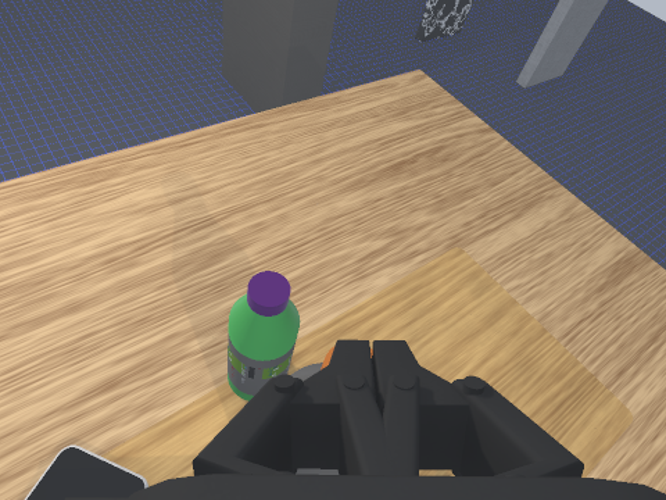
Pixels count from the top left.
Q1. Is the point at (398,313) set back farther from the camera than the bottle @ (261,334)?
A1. Yep.

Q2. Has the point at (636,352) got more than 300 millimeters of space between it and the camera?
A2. Yep.

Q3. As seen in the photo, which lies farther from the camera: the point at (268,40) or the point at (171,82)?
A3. point at (171,82)

